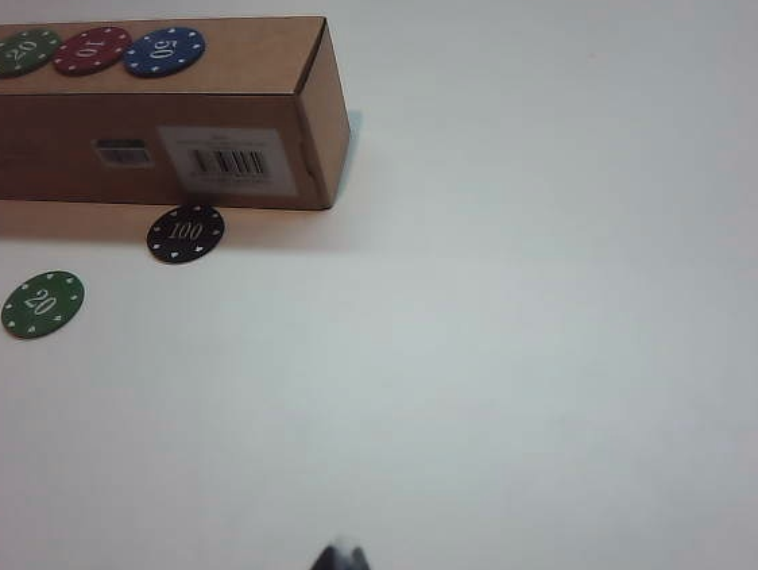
Query: Tell me if the gripper is on the right or left side of the black chip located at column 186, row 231 as shown in the photo.
Result: Right.
Query: Which lateral direction should the box located at column 112, row 135 be displaced in so that it is horizontally centred in the frame, the camera remaining stationary?
Result: Right.
Query: Answer up or down. In the frame, which way is the box located at column 112, row 135 from the black chip?
Result: Up.
